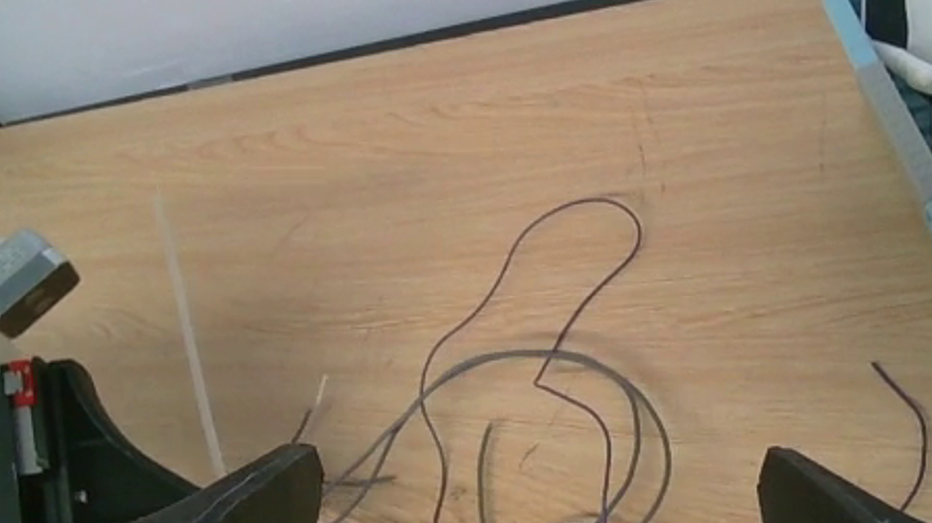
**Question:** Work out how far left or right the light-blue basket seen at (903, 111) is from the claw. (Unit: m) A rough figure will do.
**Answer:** 0.15 m to the right.

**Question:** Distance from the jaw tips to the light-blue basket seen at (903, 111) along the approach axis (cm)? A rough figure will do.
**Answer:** Roughly 22 cm.

